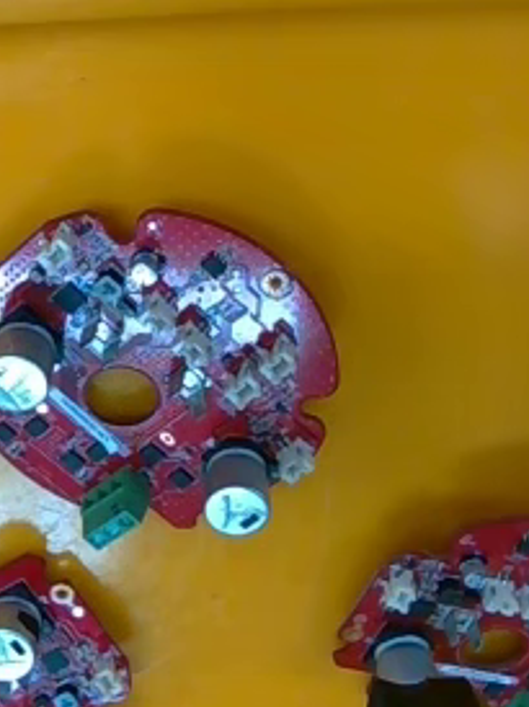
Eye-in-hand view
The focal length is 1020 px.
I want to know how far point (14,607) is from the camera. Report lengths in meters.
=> I'd estimate 0.275 metres.
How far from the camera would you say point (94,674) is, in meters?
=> That's 0.292 metres.
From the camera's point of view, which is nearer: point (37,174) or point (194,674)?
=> Looks like point (37,174).
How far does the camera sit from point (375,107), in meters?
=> That's 0.231 metres.
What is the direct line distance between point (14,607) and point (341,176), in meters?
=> Best guess: 0.143 metres.
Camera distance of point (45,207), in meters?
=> Depth: 0.232 metres.
